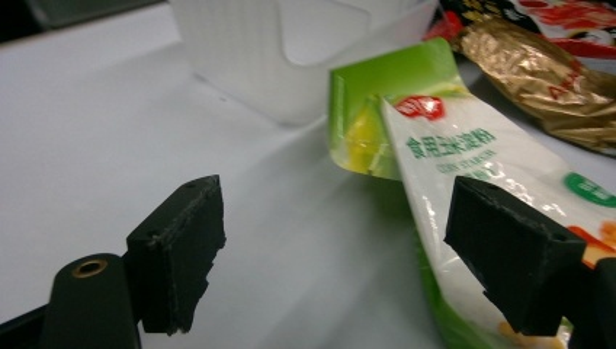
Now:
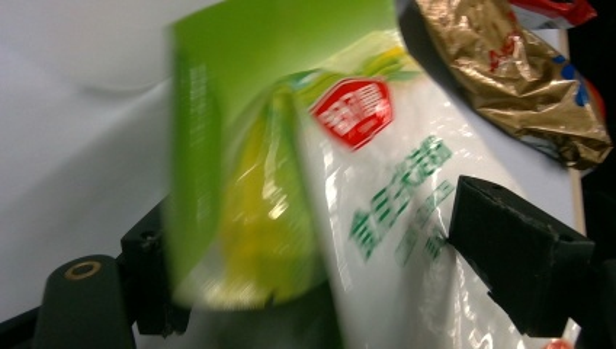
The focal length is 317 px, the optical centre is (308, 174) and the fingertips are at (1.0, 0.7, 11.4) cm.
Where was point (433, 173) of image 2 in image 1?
[479, 146]
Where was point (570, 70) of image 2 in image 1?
out of view
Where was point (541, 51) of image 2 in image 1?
[612, 84]
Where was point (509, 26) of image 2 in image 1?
[567, 69]
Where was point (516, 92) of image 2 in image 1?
[582, 113]
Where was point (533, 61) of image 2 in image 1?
[603, 91]
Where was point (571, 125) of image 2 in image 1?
out of view
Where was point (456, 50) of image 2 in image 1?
[516, 89]
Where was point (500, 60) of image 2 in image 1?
[560, 92]
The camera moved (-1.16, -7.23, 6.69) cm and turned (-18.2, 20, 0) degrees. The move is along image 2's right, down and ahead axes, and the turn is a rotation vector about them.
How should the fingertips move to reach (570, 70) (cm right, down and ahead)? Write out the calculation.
Same point in image 1: out of view, so can't triangulate
Depth by eye ≈ 19.4 cm
Right of the camera ≈ 16.3 cm
Down from the camera ≈ -6.5 cm
From the fingertips = (right, down, depth) - fingertips = (16.3, -6.5, 19.4) - (1.0, 0.7, 11.4) = (15.3, -7.2, 8.0) cm
Between the fingers? no
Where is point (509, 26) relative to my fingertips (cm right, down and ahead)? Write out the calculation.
Same point in image 1: (567, 69)
Lens distortion: small
Corrected for the turn = (567, 69) rotated by (18.2, -20, 0) degrees = (442, -24)
Shift in x = 442 - 509 = -67 px
Pixels from centre = 442 - 308 = 134 px
Depth = (focal length × move right - pixels from centre × move ahead) / shift = (317 × (-1.16) - 134 × 6.69) / (-67) = (-367.72 - 896.46) / (-67) = -1264.18 / (-67) = 18.9 cm
Right of the camera ≈ 12.2 cm
Down from the camera ≈ -8.9 cm
From the fingertips = (right, down, depth) - fingertips = (12.2, -8.9, 18.9) - (1.0, 0.7, 11.4) = (11.2, -9.6, 7.5) cm
Between the fingers? no
